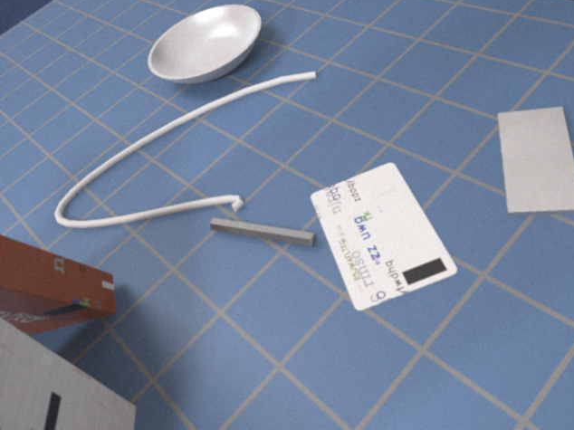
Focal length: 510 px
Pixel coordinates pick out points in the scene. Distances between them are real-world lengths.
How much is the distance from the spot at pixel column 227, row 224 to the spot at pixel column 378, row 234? 0.09 meters
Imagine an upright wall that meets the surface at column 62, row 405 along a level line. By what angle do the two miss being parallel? 0 deg
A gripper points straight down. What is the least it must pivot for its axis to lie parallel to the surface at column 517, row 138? 90 deg
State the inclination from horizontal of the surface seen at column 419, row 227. 0 deg
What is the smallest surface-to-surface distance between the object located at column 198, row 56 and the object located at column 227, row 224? 0.13 meters
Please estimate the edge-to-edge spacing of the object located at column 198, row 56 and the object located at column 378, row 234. 0.14 meters
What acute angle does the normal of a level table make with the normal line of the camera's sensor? 42 deg
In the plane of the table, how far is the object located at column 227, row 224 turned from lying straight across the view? 22 deg
